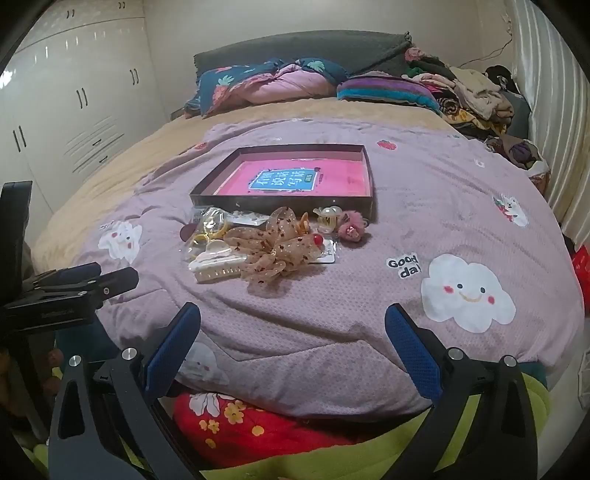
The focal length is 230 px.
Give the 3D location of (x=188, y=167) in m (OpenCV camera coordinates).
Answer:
(-0.279, -0.200, 0.539)

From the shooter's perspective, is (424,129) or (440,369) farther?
(424,129)

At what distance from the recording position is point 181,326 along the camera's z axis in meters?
0.09

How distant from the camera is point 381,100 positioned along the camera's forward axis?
1040 millimetres

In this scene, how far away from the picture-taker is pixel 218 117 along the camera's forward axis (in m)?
1.18

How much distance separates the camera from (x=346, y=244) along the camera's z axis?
0.29 m

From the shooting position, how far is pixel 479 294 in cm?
20.4

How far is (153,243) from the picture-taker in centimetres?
33.9

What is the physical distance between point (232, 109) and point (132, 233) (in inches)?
50.34

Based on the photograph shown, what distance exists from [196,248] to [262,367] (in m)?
0.20

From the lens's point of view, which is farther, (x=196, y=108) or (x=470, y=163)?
(x=196, y=108)

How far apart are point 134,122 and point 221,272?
2.75 metres

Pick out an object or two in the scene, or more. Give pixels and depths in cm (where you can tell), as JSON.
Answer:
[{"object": "wardrobe", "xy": [74, 96]}, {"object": "spotted sheer bow", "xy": [275, 246], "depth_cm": 26.5}, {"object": "curtain", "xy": [553, 111]}, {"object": "red floral blanket", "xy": [240, 425], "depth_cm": 23.0}, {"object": "clear clip", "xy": [329, 218]}, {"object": "pink fluffy tie", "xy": [350, 229]}]

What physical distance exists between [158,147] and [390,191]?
109.3cm

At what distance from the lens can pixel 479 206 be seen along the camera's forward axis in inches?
12.34

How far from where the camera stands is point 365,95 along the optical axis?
1046 millimetres

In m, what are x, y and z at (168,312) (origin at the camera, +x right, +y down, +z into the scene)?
(-0.160, 0.090, 0.251)

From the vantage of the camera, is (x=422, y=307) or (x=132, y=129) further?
(x=132, y=129)
